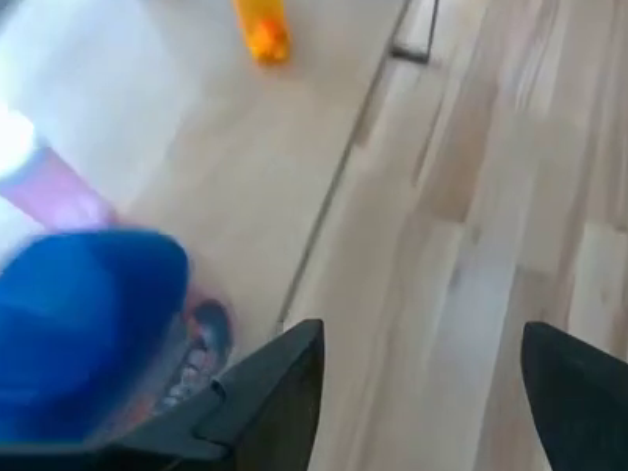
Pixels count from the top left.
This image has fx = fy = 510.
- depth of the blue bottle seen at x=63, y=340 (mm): 120
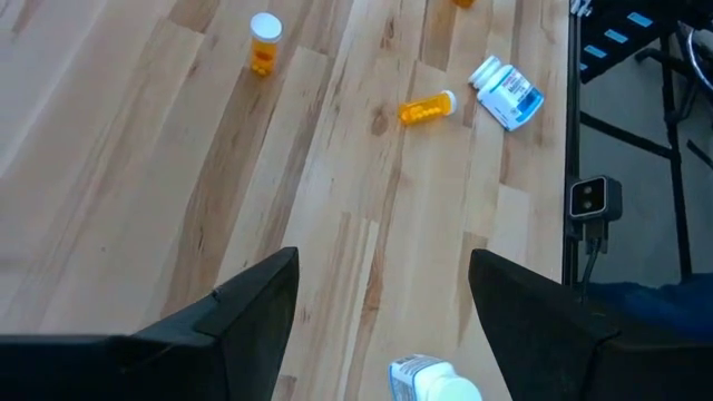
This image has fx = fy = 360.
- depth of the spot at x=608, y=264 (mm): 1505
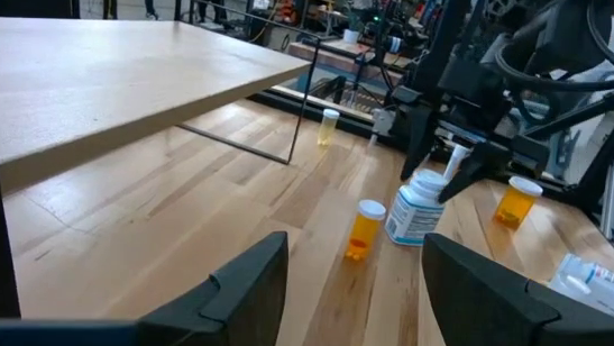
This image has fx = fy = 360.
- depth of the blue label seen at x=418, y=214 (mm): 383
